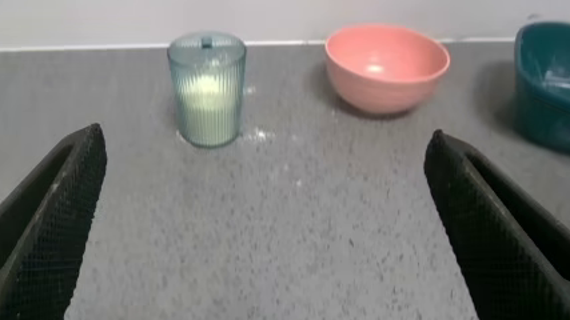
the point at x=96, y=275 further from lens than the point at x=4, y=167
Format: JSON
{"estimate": false}
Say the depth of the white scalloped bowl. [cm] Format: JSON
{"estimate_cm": null}
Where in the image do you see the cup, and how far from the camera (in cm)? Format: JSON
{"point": [207, 90], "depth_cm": 44.3}
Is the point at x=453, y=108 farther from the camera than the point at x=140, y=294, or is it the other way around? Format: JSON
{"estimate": "point at x=453, y=108"}
